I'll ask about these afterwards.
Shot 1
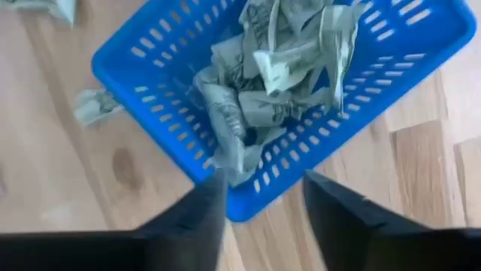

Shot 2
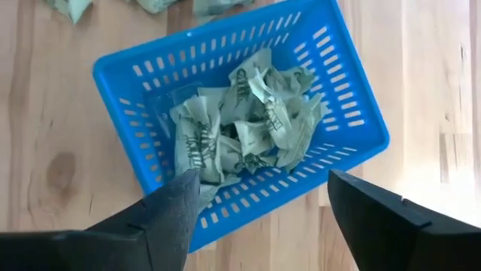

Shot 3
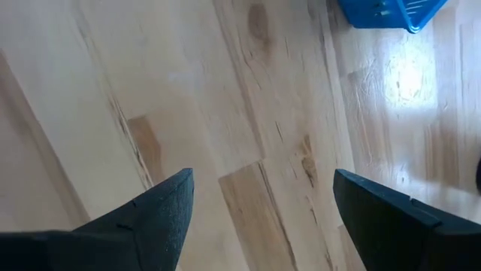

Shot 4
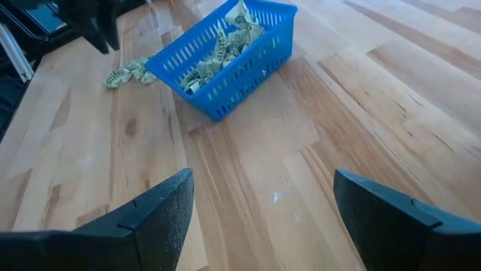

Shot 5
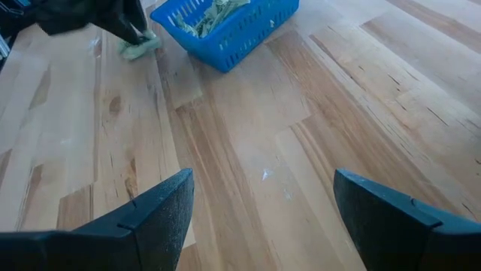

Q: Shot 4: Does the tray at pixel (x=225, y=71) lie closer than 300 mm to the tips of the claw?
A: Yes.
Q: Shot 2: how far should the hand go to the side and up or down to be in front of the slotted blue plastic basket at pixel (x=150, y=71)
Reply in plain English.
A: It needs 71 mm left and 40 mm up.
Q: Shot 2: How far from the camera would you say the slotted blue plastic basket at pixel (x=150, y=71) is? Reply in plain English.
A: 155 mm.
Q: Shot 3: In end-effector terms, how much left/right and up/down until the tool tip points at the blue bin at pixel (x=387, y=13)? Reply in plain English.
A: Go 90 mm right and 77 mm up.
